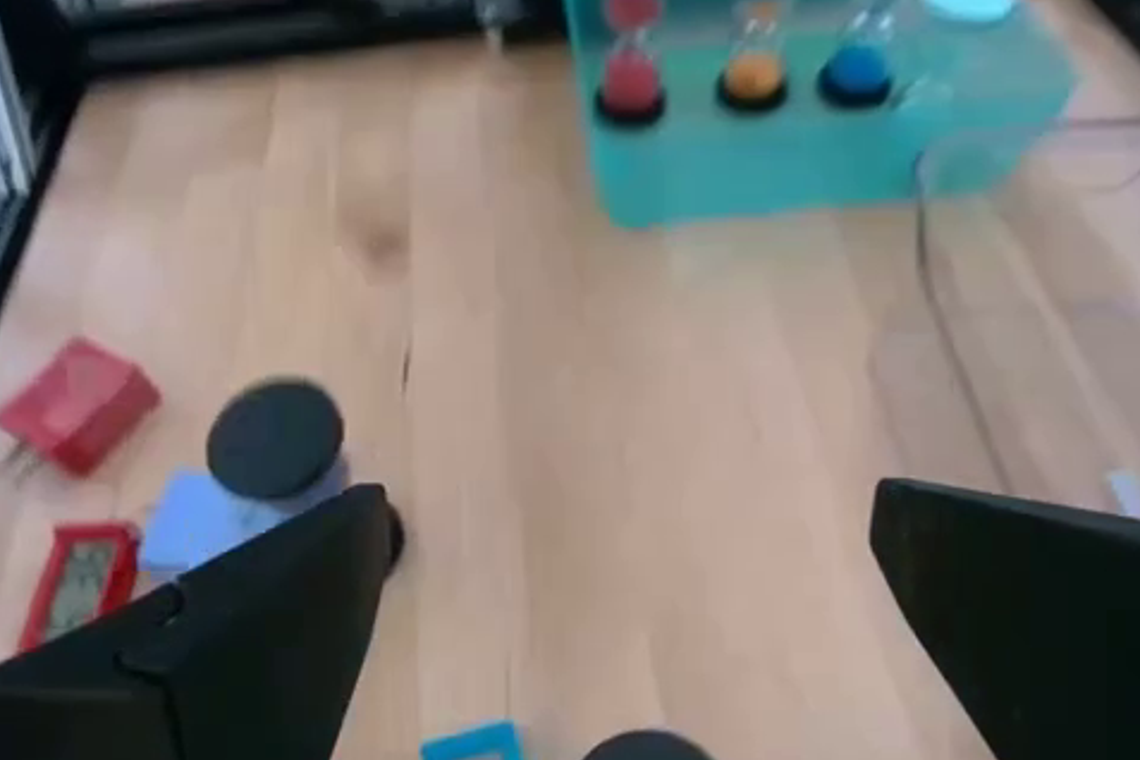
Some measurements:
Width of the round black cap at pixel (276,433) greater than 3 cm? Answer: yep
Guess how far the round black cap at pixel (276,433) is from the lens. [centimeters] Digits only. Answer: 26.5
